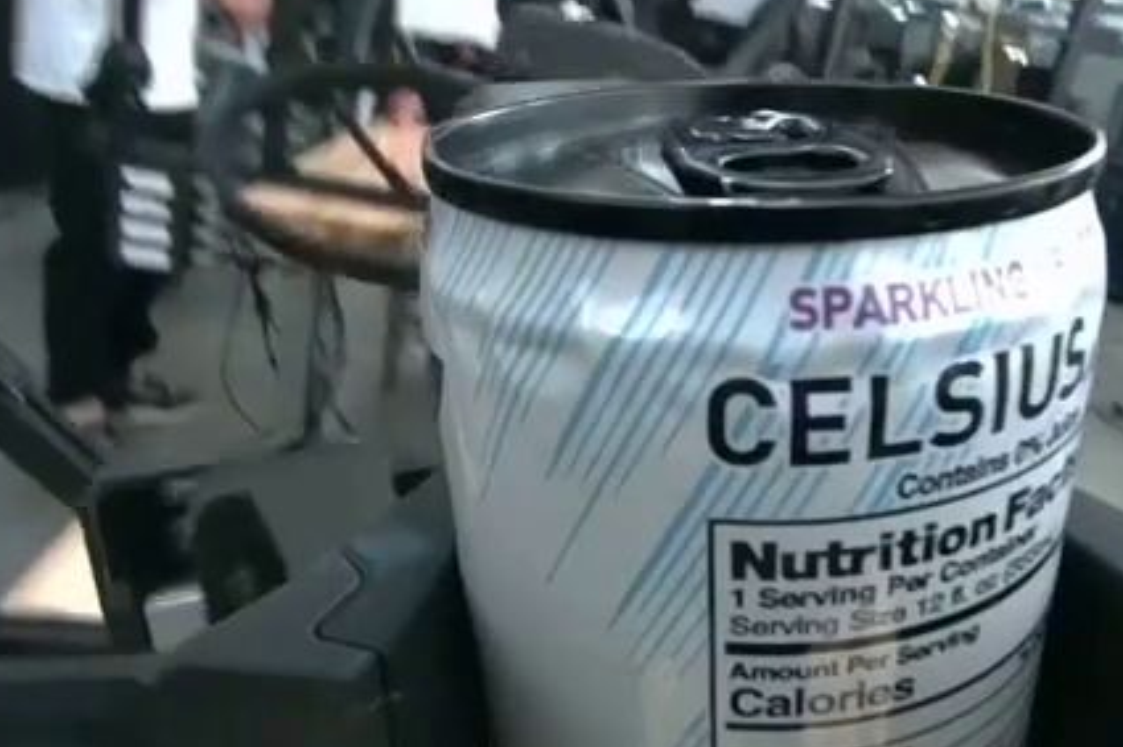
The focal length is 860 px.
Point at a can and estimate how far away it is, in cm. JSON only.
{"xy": [764, 283], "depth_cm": 5.2}
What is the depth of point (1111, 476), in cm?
330.7
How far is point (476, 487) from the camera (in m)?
0.063
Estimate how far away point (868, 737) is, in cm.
6.4
